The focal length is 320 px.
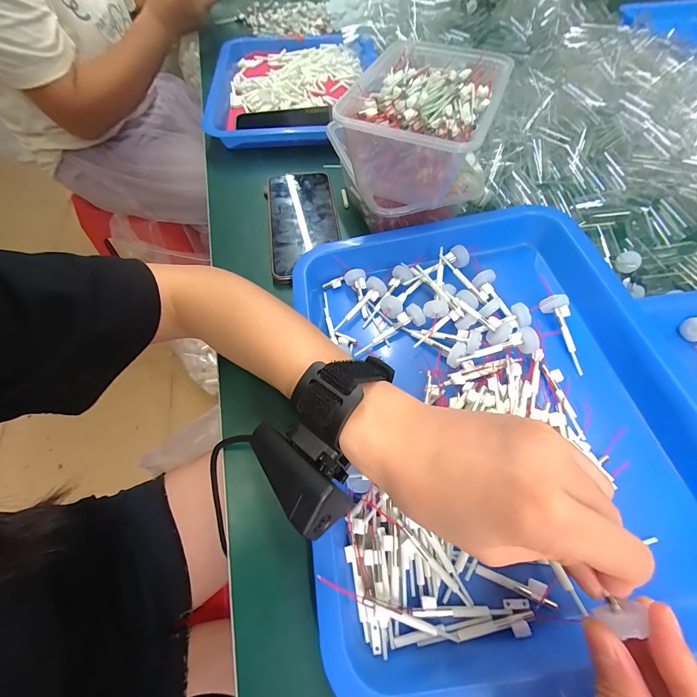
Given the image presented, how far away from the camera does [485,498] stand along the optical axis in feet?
0.397

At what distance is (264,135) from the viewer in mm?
421

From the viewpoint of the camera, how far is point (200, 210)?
718 millimetres

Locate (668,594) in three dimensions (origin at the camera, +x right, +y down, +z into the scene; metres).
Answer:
(0.183, 0.141, 0.182)

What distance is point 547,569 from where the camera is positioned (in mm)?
194

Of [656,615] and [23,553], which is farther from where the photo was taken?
[23,553]

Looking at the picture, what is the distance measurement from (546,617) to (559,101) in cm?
55.6

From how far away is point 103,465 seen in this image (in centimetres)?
94.0

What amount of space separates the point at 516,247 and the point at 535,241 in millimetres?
16

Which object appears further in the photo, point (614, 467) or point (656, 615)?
point (614, 467)

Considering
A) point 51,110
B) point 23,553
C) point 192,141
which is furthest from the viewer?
point 192,141

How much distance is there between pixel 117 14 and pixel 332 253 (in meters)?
0.683

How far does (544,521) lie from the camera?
0.108 meters

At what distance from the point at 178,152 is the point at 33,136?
247 mm

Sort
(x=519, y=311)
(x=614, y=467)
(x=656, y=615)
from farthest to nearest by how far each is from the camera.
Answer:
(x=519, y=311), (x=614, y=467), (x=656, y=615)

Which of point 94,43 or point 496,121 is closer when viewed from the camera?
point 496,121

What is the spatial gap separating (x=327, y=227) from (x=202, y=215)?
51.9cm

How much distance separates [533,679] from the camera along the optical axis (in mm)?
154

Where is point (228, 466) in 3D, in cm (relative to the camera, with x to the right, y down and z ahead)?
(-9.3, 9.1, 24.6)

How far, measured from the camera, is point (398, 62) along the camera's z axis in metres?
0.304

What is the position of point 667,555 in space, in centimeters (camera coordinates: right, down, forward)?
(19.4, 12.5, 19.3)

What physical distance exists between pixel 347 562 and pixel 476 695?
8.4 cm

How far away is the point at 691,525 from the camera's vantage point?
0.199 m
